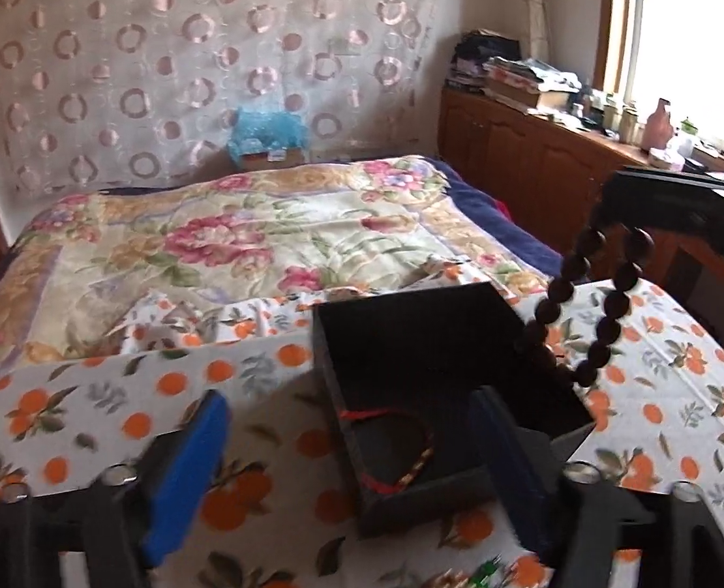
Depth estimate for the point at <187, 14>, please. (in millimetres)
Its depth is about 1371 millimetres.

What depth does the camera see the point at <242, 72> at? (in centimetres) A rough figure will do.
166 centimetres.

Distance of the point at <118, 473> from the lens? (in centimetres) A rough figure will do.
Roughly 7 centimetres.

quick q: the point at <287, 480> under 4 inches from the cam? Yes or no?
No.

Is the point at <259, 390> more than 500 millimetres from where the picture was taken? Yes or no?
No.

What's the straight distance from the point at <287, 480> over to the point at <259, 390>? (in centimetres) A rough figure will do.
Around 7 centimetres.

